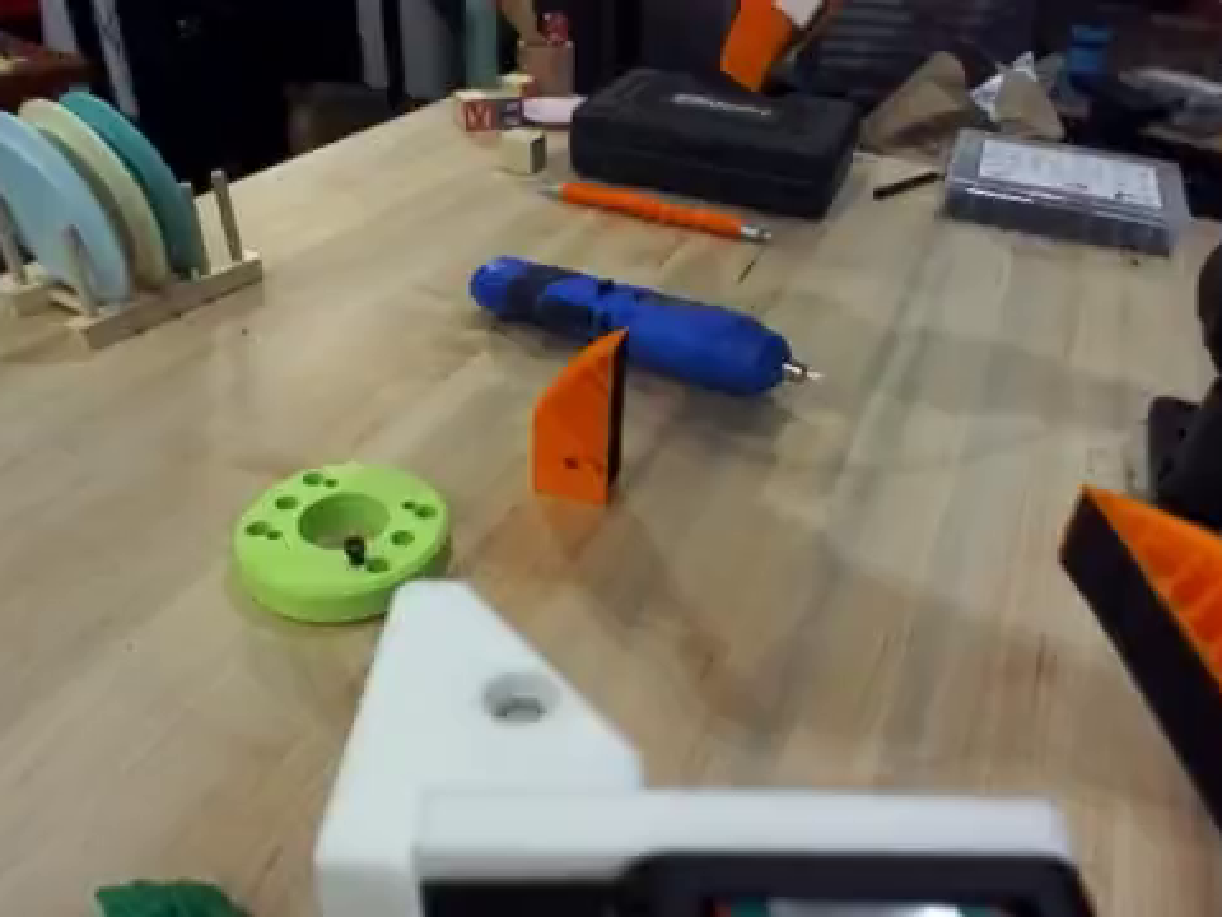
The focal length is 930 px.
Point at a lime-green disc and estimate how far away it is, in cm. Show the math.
Location: (334, 574)
Edges: (232, 543), (446, 543)
Apparent size = 446 - 232 = 214 px
Real size ≈ 8.7 cm
Depth = focal length × real size / apparent size = 930 × 8.7 / 214 = 37.8 cm
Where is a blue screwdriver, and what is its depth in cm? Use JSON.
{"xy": [696, 342], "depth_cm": 52.1}
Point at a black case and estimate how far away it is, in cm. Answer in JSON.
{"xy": [675, 136], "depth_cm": 77.3}
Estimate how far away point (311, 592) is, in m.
0.369
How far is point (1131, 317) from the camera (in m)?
0.674
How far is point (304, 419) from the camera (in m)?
0.493
